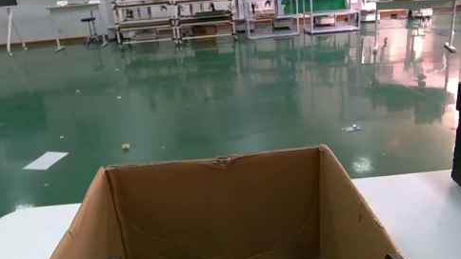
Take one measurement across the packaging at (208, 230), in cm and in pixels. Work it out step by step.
Actual size ≈ 26.3 cm
Edges: (72, 221), (392, 244)
Size in the image = √((392 - 72)² + (244 - 221)²) = 321 px
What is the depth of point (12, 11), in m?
6.637
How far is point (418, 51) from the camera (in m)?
4.979
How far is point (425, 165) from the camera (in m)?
2.377
